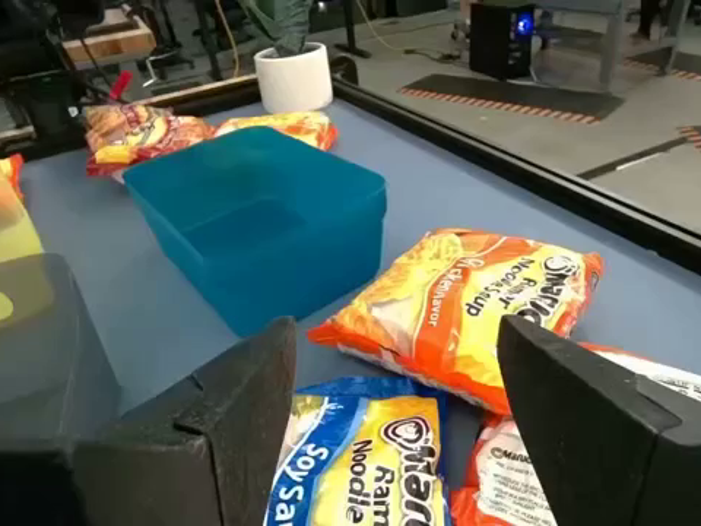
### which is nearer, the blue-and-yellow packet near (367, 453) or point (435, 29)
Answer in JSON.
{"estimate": "blue-and-yellow packet near (367, 453)"}

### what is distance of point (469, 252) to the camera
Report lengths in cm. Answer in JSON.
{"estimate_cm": 28.5}

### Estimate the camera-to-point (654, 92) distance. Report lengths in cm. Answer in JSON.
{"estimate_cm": 241.6}

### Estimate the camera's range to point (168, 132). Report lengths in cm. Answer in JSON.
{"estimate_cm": 50.0}

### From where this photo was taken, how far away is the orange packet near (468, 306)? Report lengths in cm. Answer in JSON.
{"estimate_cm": 24.0}

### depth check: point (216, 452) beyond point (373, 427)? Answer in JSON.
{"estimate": false}

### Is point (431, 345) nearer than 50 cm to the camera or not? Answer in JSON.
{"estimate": true}

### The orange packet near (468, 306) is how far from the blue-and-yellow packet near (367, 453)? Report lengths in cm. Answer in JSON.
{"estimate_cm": 8.8}

